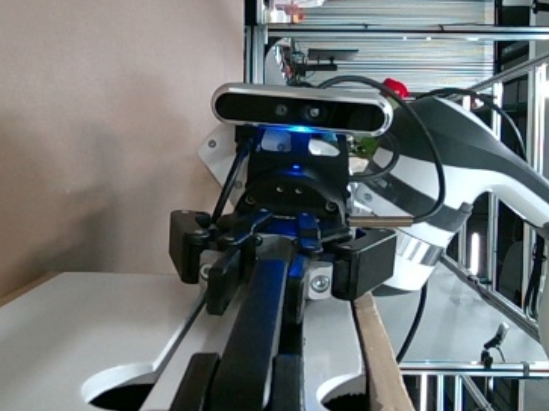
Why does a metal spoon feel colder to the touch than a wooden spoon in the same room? Metal conducts heat away from the hand more quickly than wood does.
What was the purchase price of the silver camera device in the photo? The photo cannot show that.
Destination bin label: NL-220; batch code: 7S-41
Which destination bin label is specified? NL-220
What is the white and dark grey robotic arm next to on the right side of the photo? A metal frame.
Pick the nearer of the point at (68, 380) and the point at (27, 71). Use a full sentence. Looking at the point at (68, 380) and the point at (27, 71), the camera sits closer to the point at (68, 380).
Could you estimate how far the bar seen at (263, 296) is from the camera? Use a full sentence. The bar seen at (263, 296) sits 0.191 m from the camera.
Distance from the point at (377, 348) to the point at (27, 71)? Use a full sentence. The distance from the point at (27, 71) to the point at (377, 348) is 0.259 m.
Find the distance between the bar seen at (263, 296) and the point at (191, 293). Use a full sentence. A straight line from the bar seen at (263, 296) to the point at (191, 293) would be 0.156 m long.
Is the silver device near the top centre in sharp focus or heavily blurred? It is reasonably sharp.
